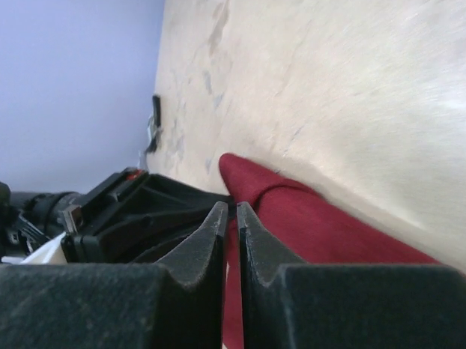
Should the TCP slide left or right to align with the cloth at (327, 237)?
right
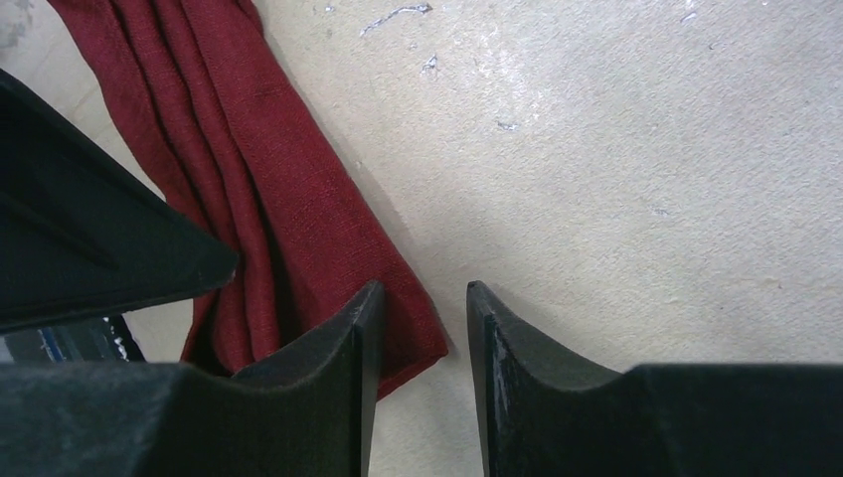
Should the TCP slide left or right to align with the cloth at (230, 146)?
left
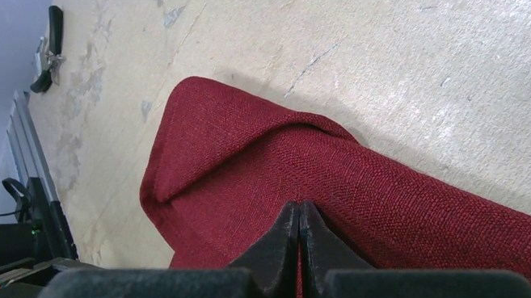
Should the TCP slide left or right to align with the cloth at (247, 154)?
left
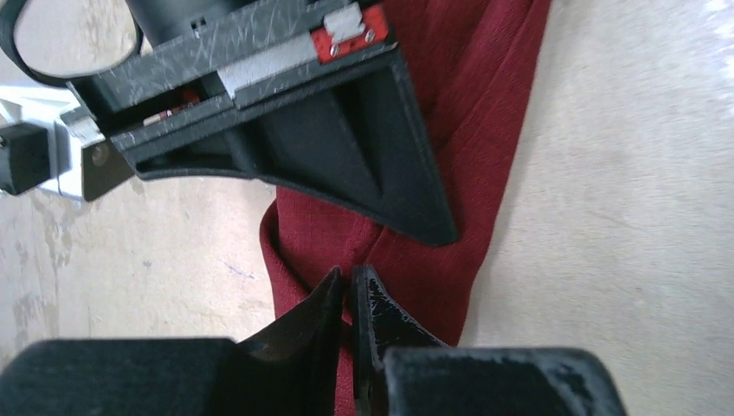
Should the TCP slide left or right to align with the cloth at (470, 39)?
right
